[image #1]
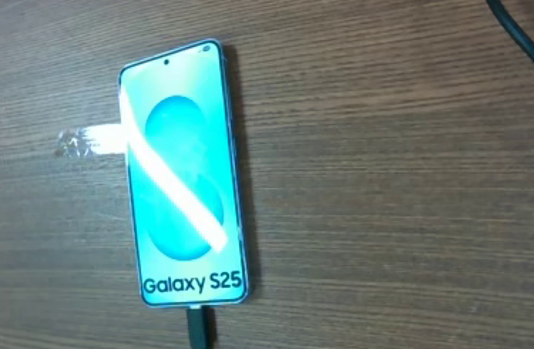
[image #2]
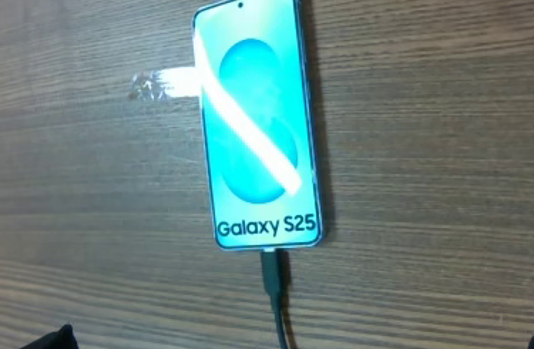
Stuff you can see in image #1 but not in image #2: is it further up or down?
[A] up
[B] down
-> [A] up
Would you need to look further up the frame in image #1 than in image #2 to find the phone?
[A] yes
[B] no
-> [B] no
